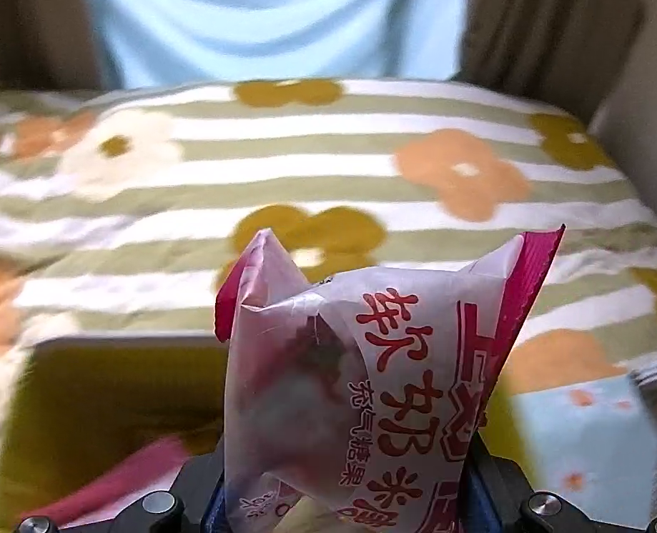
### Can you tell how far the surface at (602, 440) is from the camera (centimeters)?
34.0 cm

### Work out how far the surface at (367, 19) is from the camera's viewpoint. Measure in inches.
47.4 in

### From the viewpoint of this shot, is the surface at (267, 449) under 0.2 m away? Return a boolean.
true

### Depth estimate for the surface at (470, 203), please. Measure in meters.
0.817 m

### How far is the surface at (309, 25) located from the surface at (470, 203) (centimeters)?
79.6 cm

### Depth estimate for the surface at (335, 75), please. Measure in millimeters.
1338 mm

